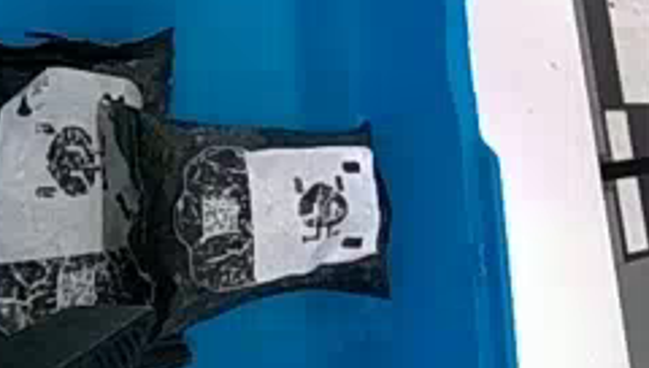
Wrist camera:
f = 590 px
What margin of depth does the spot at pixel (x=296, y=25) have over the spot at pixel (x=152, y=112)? 7 cm.
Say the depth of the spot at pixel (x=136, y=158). 23 cm.
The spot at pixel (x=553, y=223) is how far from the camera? 38 cm.
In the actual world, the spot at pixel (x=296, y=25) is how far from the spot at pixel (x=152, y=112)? 10 cm.
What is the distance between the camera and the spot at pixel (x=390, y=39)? 29 cm.
